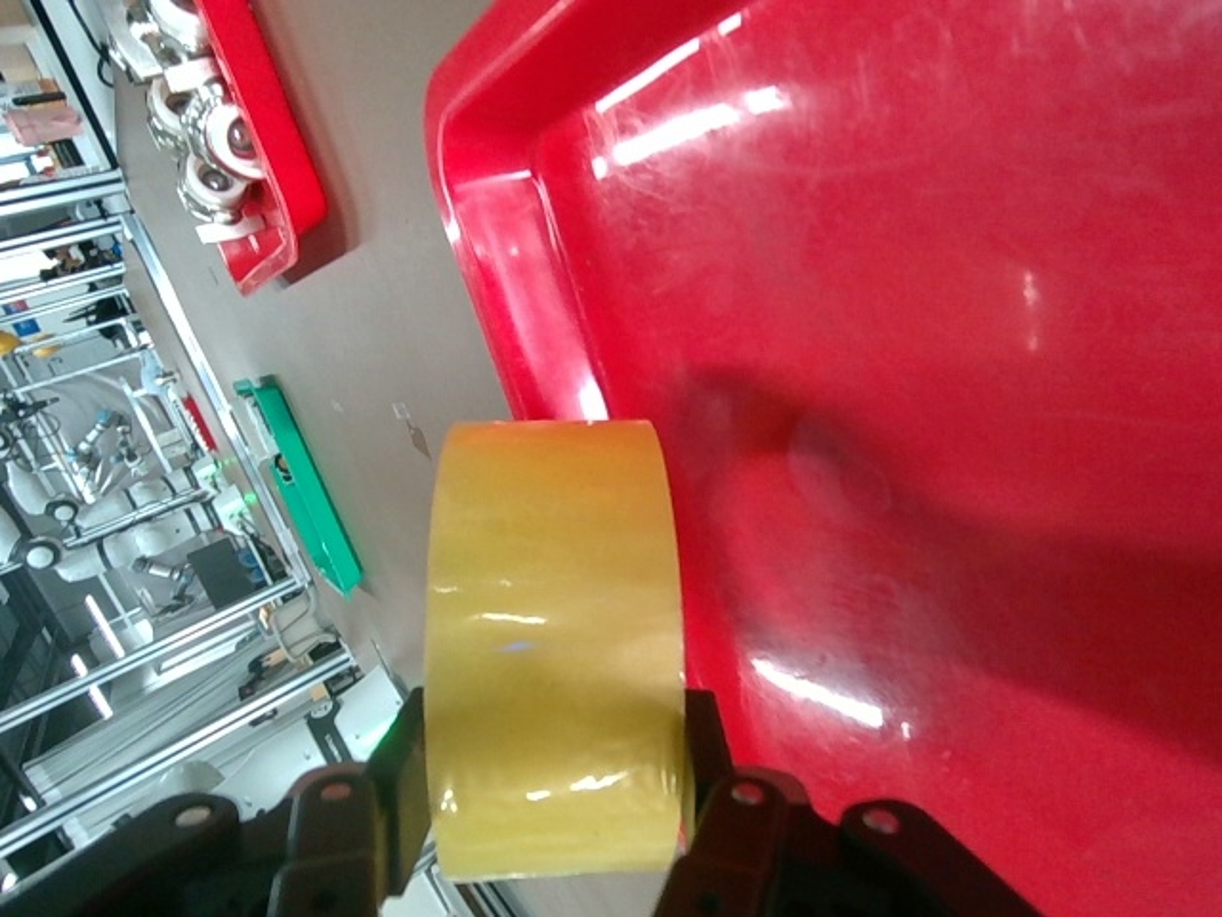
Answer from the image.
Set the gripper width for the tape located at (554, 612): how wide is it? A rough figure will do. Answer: around 2in
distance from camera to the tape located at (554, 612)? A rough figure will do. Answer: around 6in
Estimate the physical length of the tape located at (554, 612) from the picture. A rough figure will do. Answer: around 4in
